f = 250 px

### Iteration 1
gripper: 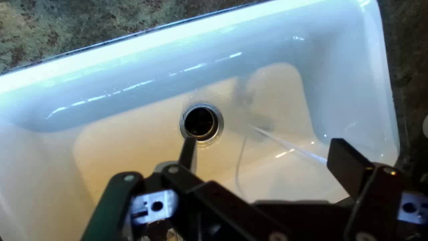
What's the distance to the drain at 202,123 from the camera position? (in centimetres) In camera coordinates, the drain at 202,123 has a depth of 61.9 centimetres.
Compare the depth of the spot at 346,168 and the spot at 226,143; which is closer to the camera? Comparing the spot at 346,168 and the spot at 226,143, the smaller distance from the camera belongs to the spot at 346,168.
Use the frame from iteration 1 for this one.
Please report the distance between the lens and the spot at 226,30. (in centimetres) Along the camera's viewing axis, the spot at 226,30 is 47.1 centimetres out.

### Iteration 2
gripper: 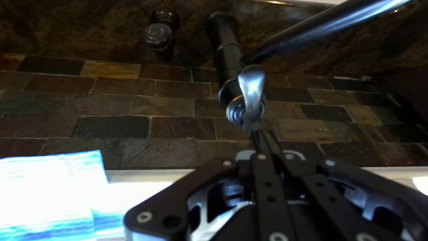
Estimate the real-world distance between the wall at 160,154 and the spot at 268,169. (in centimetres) The real-world distance between the wall at 160,154 and the spot at 268,169 is approximately 25.1 centimetres.
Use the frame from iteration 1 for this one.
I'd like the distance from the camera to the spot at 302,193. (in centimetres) Relative to the camera, the spot at 302,193 sits at a depth of 55.6 centimetres.

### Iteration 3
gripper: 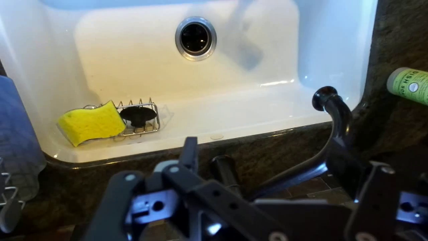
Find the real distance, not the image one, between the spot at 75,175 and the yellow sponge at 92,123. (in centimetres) Between the spot at 75,175 and the yellow sponge at 92,123, the distance is 11.1 centimetres.
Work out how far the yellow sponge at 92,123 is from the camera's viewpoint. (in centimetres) Seen from the camera, the yellow sponge at 92,123 lies at a depth of 52.2 centimetres.
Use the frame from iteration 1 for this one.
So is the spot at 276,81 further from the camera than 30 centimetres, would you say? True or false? true
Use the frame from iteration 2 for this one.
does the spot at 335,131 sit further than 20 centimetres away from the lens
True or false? true
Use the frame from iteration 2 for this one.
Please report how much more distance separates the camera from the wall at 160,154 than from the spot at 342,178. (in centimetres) From the camera, the wall at 160,154 is more distant than the spot at 342,178 by 23.0 centimetres.
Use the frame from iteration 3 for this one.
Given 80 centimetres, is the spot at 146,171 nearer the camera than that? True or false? true
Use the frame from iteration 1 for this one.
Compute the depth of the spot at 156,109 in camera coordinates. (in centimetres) The camera is separated from the spot at 156,109 by 58.2 centimetres.
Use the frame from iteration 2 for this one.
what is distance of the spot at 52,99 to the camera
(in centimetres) From the lens, the spot at 52,99 is about 38.2 centimetres away.
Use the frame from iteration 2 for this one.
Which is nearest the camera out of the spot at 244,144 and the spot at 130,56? Between the spot at 244,144 and the spot at 130,56, the one that comes first in depth is the spot at 244,144.
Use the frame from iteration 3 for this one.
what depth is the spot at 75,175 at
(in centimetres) In camera coordinates, the spot at 75,175 has a depth of 50.5 centimetres.
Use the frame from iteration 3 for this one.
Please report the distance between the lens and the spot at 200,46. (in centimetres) Looking through the camera, the spot at 200,46 is about 66.8 centimetres away.
